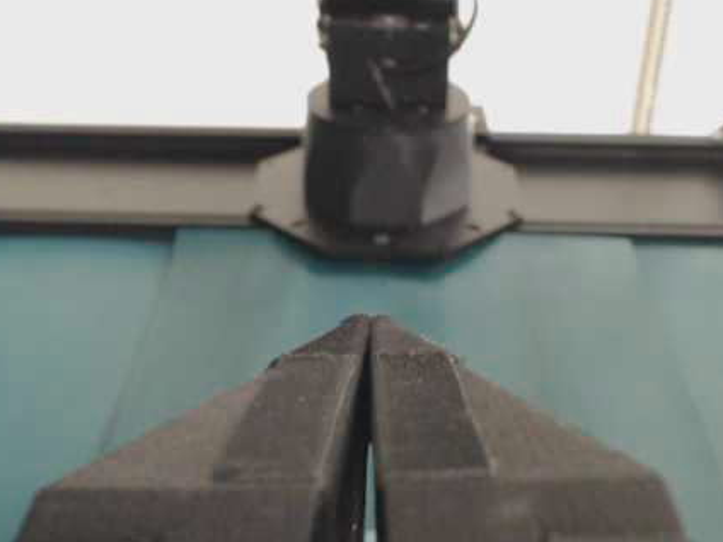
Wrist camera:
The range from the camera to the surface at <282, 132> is 0.94 m.
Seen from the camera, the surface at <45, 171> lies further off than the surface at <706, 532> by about 0.39 m.
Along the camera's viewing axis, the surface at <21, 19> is 1.06 m out.
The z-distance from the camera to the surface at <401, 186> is 0.75 m.
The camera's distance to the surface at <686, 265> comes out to 0.78 m.
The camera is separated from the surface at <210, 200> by 0.85 m.
